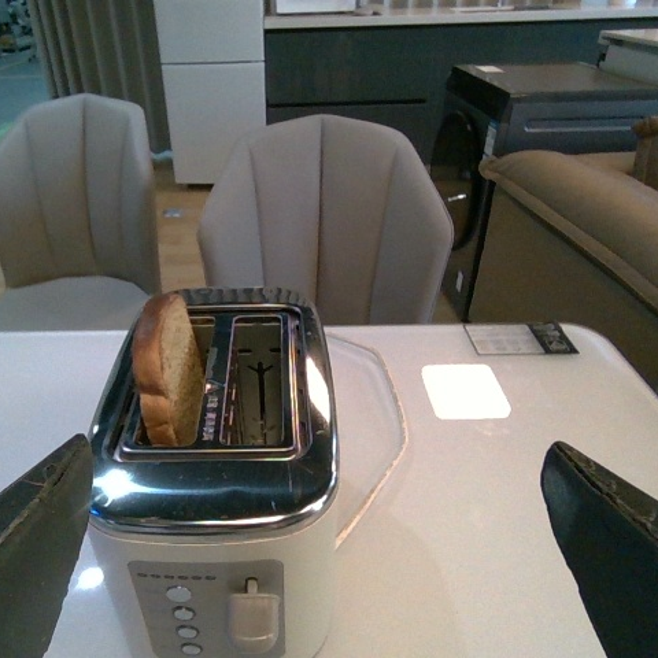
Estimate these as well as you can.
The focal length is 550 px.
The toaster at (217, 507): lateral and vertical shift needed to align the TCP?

1.4 inches to the left, then 5.8 inches down

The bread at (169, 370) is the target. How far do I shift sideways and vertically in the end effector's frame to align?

2.9 inches to the left, then 4.9 inches down

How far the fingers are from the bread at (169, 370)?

10.2 inches

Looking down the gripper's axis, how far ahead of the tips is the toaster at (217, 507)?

4.8 inches

